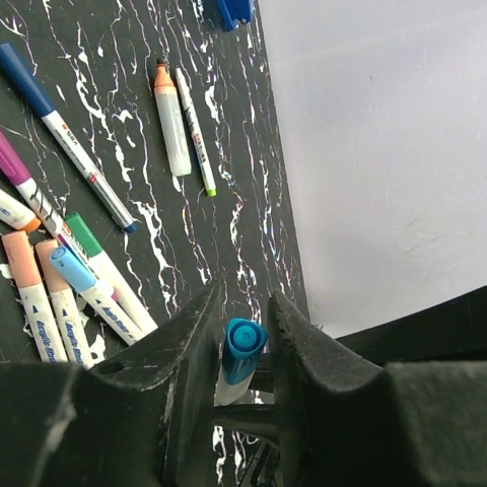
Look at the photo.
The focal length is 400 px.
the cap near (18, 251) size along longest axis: 31mm
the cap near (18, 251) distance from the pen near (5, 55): 107mm
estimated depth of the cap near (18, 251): 213mm
